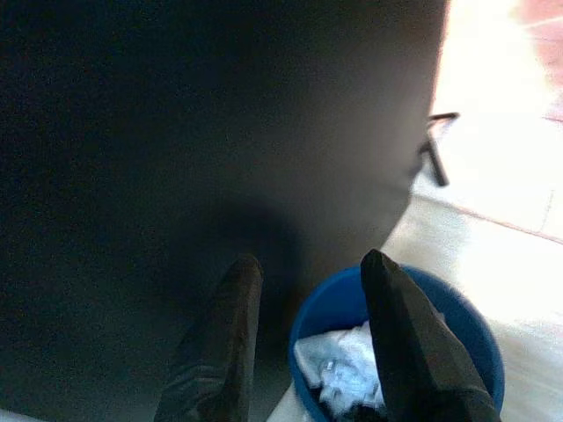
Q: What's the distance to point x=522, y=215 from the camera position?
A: 89.6 cm
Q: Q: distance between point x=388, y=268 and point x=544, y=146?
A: 121.3 cm
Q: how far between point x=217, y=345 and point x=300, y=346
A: 48.3 cm
